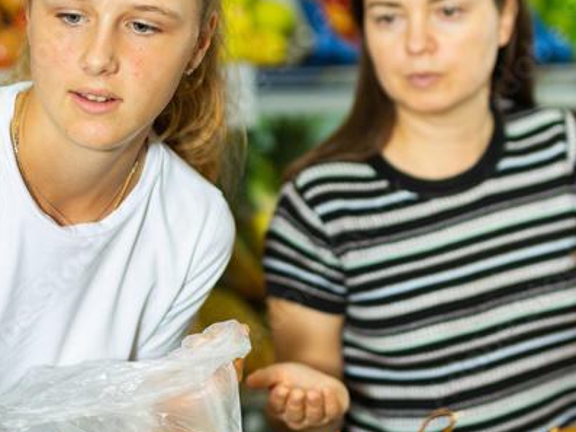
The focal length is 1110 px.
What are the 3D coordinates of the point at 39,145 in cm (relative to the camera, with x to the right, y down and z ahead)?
(-32, -9, 143)

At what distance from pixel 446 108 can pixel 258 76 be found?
0.78 meters

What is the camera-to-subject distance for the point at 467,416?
2007 mm

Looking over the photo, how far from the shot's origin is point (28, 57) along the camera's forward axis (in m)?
1.69

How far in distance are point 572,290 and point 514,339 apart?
0.51 feet

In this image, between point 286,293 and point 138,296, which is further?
point 286,293

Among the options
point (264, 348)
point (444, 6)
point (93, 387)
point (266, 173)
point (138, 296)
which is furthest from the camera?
point (266, 173)

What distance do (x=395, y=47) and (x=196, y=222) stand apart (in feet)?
1.79

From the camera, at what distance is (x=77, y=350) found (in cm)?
153

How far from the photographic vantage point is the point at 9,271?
56.1 inches

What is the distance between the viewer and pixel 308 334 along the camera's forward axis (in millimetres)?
1987

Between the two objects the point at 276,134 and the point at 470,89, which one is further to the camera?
the point at 276,134

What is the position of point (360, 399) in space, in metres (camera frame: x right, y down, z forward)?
(0.13, 0.34, 2.06)

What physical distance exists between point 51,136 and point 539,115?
1.11m

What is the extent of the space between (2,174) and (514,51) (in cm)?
116

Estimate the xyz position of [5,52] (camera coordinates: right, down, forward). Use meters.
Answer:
(-0.69, -0.40, 2.68)

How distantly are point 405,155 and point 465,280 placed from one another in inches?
10.1

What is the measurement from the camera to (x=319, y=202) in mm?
2022

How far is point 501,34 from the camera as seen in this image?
2139mm

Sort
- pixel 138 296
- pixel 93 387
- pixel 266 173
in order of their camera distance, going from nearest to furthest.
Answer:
1. pixel 93 387
2. pixel 138 296
3. pixel 266 173

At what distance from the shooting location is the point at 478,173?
2085 mm

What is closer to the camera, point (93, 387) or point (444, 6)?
point (93, 387)

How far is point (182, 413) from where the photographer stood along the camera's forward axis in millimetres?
1270
